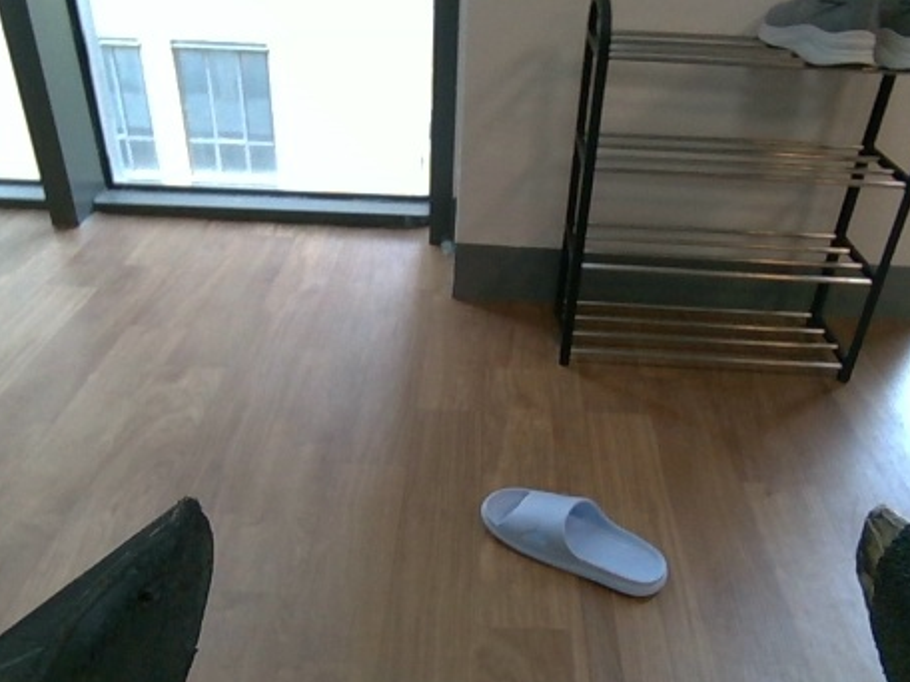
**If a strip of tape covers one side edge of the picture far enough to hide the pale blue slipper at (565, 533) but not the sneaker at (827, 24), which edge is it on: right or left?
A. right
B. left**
B

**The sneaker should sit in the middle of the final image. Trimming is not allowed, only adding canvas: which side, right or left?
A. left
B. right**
B

